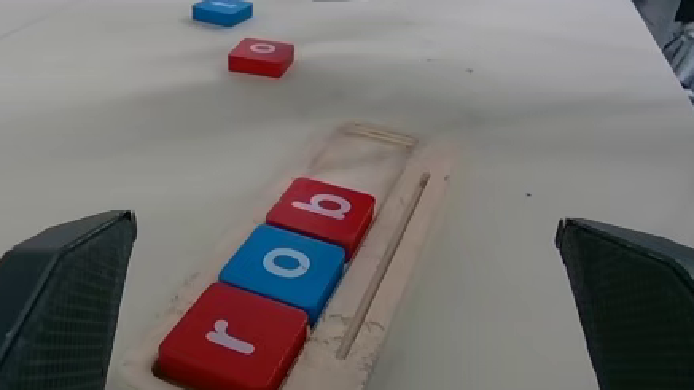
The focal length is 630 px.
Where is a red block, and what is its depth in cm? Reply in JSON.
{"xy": [234, 344], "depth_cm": 14.8}
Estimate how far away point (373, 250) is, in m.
0.191
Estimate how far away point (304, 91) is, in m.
0.311
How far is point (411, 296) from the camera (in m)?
0.185
